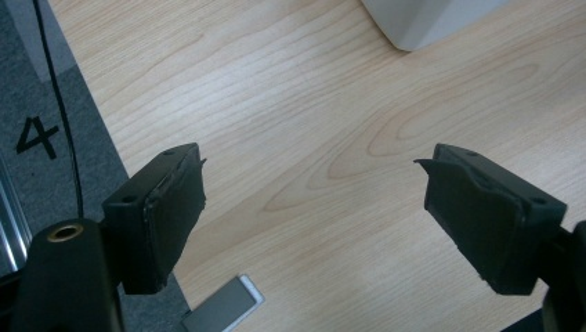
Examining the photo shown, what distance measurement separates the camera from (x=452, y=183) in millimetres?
90

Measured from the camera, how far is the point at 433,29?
0.169m

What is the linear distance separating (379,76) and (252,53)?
3.47 inches

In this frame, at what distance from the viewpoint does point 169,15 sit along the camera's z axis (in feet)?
0.699

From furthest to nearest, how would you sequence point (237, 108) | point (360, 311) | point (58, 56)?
point (58, 56)
point (237, 108)
point (360, 311)

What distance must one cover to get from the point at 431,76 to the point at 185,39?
17.1 centimetres

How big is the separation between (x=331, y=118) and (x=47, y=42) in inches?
46.07

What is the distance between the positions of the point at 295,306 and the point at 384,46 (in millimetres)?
179

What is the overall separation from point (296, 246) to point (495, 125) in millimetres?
151

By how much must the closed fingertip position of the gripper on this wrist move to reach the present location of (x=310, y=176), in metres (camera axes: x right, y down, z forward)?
(0.001, 0.000, 0.080)

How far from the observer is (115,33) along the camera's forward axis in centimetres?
21.3

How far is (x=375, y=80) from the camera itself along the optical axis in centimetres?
20.0

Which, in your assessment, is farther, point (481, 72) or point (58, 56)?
point (58, 56)

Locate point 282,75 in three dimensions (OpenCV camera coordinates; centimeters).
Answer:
(-0.6, -6.1, 20.3)

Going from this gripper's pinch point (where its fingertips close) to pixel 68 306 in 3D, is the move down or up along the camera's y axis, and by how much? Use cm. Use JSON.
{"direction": "down", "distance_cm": 1.7}

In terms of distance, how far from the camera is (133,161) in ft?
0.654

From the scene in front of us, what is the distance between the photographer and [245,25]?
0.209 metres

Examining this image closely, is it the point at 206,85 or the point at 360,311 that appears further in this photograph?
the point at 206,85

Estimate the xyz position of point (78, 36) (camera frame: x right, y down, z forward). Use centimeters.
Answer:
(-15.4, -9.3, 21.4)

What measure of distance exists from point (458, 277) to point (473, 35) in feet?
0.523

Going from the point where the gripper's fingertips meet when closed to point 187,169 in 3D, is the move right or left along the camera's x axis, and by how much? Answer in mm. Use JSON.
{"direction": "left", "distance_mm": 44}

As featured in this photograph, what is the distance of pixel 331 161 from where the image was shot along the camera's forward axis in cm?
19.4

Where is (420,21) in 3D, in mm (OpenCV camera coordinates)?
(71, -79, 163)

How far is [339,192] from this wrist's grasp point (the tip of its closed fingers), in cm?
8.1

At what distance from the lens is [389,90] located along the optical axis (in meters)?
0.199

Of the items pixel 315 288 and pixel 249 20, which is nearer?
pixel 315 288

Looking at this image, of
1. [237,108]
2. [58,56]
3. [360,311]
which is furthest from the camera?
[58,56]
